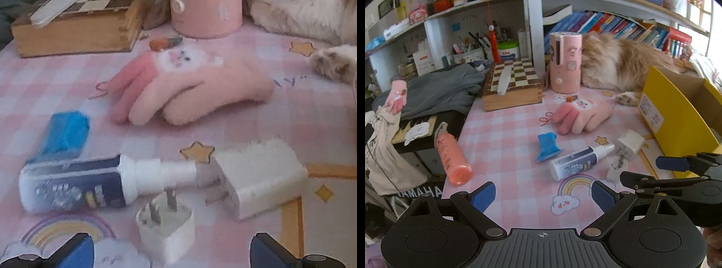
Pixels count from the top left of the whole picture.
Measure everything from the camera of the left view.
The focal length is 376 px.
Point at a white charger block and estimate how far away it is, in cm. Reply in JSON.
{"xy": [257, 177], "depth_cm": 22.1}
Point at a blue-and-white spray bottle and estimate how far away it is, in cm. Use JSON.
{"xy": [92, 187], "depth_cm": 22.8}
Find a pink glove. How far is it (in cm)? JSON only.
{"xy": [192, 87], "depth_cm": 28.7}
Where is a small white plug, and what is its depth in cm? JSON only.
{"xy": [167, 225], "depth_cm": 20.0}
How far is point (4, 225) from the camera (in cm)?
24.3
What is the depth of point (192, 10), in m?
0.394
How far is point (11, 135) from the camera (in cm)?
31.6
